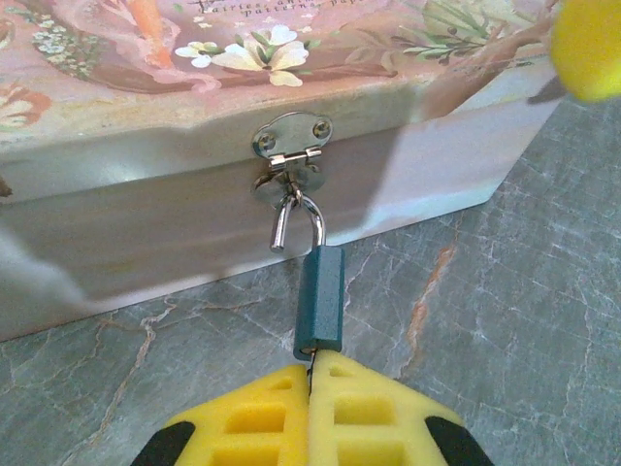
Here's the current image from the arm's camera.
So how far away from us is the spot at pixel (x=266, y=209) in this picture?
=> About 0.132 m
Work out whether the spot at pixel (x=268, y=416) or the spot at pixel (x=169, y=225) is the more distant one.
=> The spot at pixel (x=169, y=225)
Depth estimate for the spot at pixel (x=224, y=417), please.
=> About 0.067 m
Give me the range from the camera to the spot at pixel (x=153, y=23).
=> About 0.111 m
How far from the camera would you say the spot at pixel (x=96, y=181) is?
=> About 0.094 m
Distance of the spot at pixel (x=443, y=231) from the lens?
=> About 0.183 m
